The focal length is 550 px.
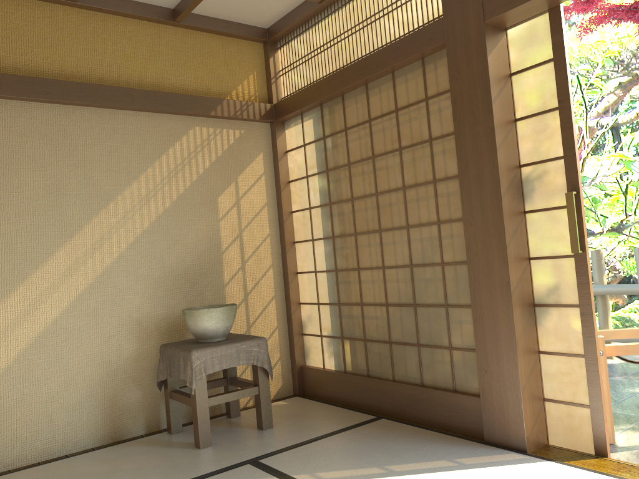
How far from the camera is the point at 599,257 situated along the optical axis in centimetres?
524

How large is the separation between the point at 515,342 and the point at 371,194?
4.61 ft

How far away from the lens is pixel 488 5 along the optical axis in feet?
9.39

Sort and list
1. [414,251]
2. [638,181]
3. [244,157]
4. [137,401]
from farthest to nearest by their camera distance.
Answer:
[638,181], [244,157], [137,401], [414,251]

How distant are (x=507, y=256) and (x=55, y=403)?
283cm

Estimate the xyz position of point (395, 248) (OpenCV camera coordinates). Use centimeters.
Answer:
(50, 6, 361)

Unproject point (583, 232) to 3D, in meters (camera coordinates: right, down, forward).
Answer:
(1.30, -0.03, 2.71)

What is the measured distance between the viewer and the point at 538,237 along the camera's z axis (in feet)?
9.57

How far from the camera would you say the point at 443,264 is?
329 cm

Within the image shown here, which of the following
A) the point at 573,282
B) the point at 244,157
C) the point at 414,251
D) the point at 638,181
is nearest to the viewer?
the point at 573,282

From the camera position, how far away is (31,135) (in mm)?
3484

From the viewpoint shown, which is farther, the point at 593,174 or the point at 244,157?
the point at 593,174

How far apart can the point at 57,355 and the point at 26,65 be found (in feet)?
6.05

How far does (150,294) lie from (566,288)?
2649mm

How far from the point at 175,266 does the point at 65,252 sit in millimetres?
741

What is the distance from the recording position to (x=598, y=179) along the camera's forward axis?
26.4 ft

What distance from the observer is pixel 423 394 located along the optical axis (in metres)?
3.41

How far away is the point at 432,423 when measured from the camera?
3364mm

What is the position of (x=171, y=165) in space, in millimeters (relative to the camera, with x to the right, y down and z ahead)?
(-1074, -538, 4028)

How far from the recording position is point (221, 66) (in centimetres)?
434

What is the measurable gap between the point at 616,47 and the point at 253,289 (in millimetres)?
6701

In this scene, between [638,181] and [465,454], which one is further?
[638,181]

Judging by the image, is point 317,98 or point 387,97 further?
point 317,98
